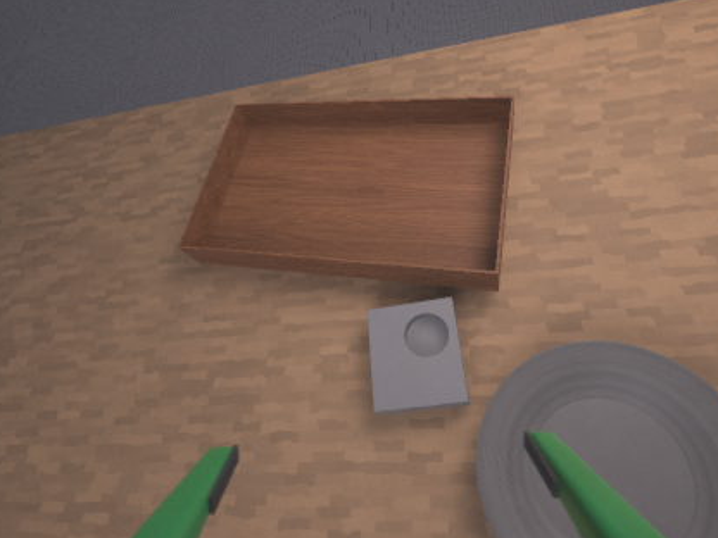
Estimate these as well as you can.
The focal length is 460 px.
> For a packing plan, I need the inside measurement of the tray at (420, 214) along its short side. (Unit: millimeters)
193 millimeters
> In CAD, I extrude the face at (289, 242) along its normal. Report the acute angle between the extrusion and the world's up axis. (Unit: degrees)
0°
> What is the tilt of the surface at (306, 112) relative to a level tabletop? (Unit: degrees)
89°
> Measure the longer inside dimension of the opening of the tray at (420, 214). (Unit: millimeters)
325 millimeters
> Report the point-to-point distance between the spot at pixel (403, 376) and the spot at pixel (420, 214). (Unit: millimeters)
171 millimeters
